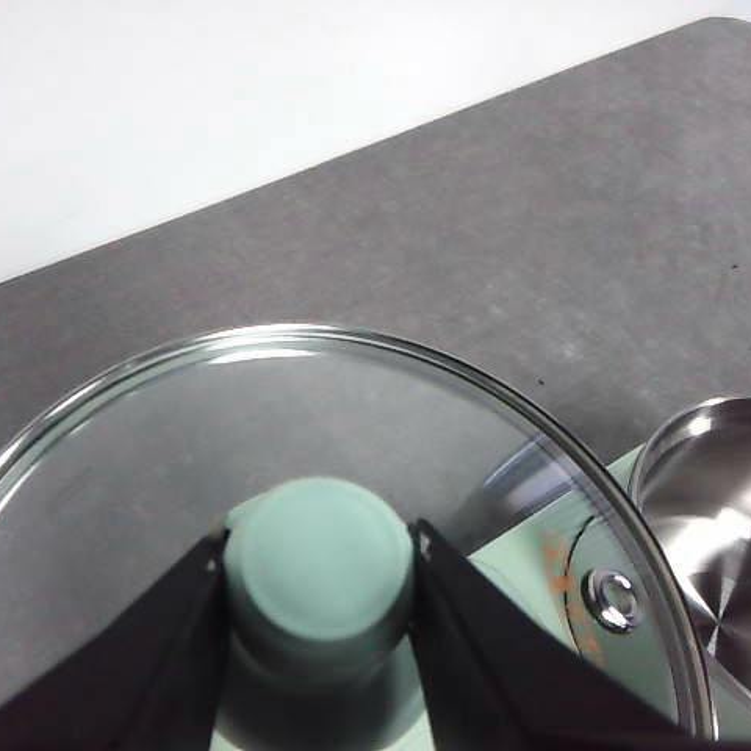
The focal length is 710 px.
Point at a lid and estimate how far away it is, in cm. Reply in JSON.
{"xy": [140, 462], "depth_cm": 16.6}
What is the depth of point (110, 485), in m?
0.16
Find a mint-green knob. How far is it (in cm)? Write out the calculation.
Pixel: (316, 551)
Edge pixels: (317, 477), (317, 684)
Apparent span = 684 − 477 = 207 px
Actual span ≈ 3.0 cm
Distance = focal length × actual span ÷ apparent span = 710 × 3.0 ÷ 207 = 10.3 cm
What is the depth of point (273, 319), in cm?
54.1
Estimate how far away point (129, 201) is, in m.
0.56
